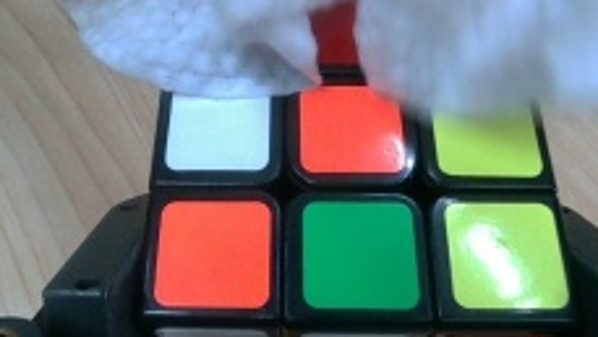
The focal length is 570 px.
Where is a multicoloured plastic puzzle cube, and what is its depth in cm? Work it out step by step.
Pixel: (359, 267)
Edges: (150, 229), (560, 229)
Span in pixels = 560 - 150 = 410 px
Actual span ≈ 4.9 cm
Depth = focal length × actual span / span in pixels = 570 × 4.9 / 410 = 6.8 cm
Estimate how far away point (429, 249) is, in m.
0.067
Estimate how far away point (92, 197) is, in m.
0.156
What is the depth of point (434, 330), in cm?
6.4
